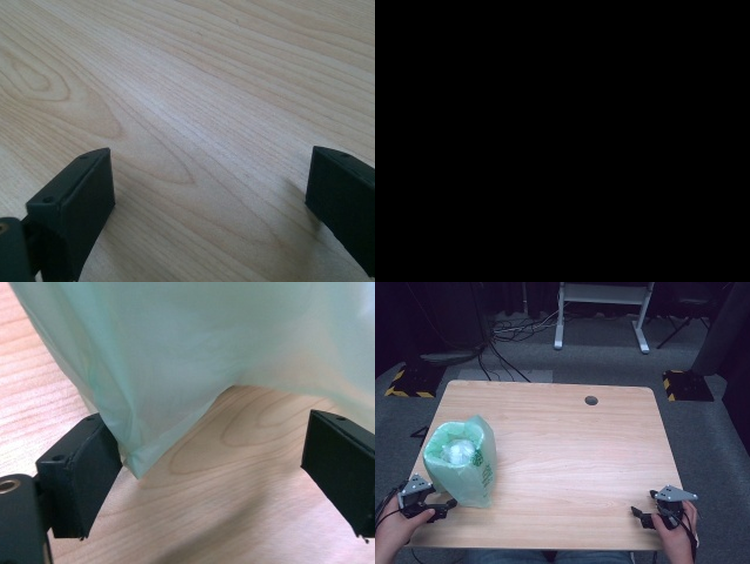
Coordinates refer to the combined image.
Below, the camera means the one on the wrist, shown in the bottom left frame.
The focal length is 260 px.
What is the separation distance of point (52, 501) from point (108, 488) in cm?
2.1

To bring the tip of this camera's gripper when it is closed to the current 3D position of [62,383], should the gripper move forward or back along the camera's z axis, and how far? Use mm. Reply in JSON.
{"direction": "forward", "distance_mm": 27}

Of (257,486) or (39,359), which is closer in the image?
(257,486)

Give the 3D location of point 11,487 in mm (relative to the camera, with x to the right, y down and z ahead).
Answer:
(-46, 17, 66)

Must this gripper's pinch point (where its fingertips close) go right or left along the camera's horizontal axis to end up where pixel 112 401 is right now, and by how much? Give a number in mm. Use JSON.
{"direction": "left", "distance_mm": 37}

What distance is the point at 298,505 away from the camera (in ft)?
0.396

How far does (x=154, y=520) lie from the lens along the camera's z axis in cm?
11.3

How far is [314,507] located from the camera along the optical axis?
12.0 cm

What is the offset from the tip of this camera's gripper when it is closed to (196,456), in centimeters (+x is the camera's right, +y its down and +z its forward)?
(-0.7, 0.9, 1.3)

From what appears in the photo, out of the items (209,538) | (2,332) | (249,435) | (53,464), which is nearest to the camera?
(53,464)

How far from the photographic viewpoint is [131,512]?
0.114 meters

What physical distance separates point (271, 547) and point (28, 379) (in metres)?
0.150

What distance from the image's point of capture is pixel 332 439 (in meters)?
0.083

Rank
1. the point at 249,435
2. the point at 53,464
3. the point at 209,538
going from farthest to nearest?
the point at 249,435
the point at 209,538
the point at 53,464

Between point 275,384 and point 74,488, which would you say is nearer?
point 74,488

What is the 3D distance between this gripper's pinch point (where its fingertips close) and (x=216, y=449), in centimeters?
1.7

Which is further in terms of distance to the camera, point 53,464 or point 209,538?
point 209,538

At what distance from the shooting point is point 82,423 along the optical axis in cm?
8.8

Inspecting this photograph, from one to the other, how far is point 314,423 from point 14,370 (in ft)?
0.504

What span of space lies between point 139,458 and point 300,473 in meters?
0.081

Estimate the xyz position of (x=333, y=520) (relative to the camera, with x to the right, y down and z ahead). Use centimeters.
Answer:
(6.9, 4.6, 11.8)

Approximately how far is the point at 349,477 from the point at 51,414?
0.440ft

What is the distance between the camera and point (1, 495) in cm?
6.1

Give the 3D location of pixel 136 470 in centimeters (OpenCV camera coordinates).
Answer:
(-2.2, 2.1, 11.1)

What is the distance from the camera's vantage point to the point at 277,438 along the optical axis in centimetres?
13.3

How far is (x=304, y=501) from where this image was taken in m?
0.121
